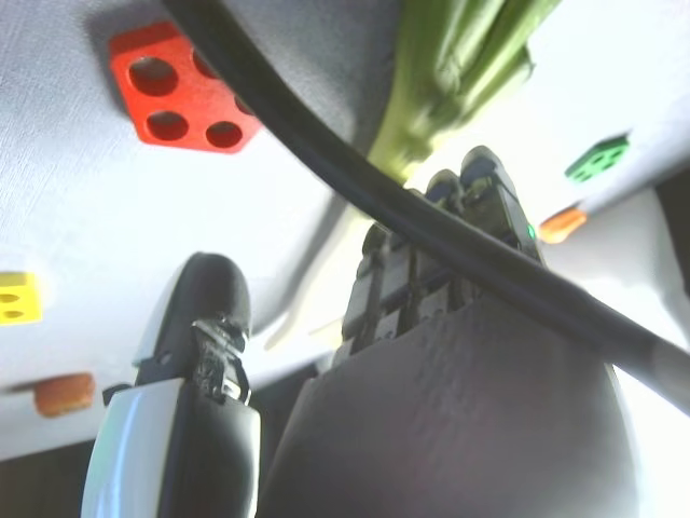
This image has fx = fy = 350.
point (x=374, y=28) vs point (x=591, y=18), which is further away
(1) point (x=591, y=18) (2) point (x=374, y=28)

1

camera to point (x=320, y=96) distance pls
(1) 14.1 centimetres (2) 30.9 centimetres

1

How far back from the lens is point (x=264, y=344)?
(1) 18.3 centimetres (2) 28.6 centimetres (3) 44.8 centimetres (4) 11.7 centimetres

3

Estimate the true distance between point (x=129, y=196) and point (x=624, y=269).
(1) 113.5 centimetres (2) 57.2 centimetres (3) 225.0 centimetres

2

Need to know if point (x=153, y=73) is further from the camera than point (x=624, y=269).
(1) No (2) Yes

1

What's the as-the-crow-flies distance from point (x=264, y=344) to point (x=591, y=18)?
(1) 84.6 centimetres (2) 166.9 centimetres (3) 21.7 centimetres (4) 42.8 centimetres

4

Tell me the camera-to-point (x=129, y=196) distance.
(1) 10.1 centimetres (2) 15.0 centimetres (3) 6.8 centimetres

2

